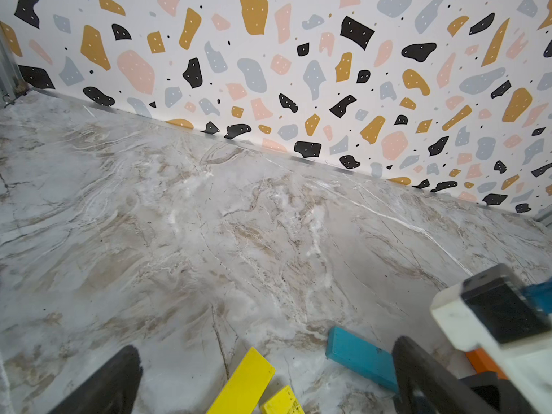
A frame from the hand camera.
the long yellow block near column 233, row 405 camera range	20.3cm
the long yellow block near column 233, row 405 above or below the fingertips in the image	below
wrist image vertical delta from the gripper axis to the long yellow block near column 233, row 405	13.4cm down
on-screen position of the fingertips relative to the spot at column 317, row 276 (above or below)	below
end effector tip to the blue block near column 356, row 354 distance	20.8cm
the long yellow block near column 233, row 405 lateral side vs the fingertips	left
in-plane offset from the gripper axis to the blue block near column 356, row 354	10.4cm right, 14.7cm down
